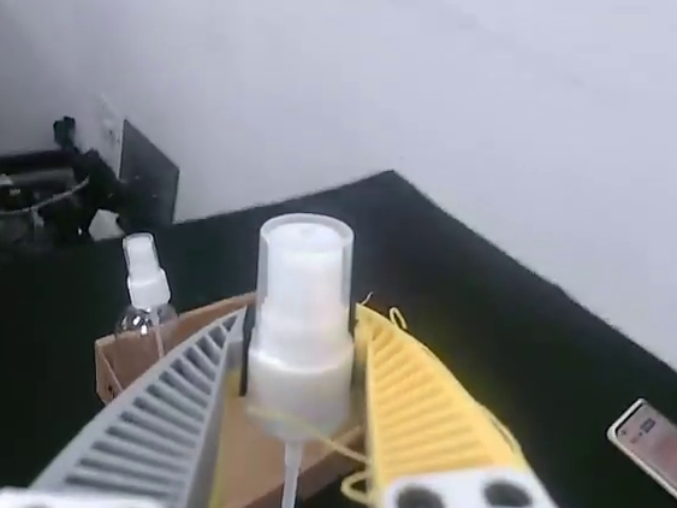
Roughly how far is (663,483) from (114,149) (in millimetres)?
1204

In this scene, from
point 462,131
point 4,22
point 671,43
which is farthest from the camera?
point 4,22

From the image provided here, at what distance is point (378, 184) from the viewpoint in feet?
2.422

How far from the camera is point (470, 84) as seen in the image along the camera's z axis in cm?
61.2

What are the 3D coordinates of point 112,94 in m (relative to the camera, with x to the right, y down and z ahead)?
(-0.502, -0.354, 1.195)

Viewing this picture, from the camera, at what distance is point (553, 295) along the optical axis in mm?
623

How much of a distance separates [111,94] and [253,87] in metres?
0.496

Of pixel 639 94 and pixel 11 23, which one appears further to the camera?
pixel 11 23

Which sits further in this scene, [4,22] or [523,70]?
[4,22]

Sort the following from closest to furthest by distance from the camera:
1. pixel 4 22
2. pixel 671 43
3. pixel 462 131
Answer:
pixel 671 43 → pixel 462 131 → pixel 4 22

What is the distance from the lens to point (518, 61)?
0.568m

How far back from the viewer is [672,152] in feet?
1.630

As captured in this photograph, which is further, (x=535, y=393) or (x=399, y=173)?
(x=399, y=173)

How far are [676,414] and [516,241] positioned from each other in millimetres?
225

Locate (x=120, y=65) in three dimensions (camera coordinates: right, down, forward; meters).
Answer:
(-0.458, -0.396, 1.132)

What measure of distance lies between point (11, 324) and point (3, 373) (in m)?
0.049

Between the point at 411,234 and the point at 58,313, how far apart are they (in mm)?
390

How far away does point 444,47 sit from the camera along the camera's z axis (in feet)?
2.035

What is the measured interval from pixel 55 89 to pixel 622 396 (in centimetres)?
129.7

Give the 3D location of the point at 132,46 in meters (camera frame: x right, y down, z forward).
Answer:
(-0.414, -0.418, 1.082)

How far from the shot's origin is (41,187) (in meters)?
1.218

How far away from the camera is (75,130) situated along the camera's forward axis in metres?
1.365

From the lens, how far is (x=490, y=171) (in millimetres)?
625
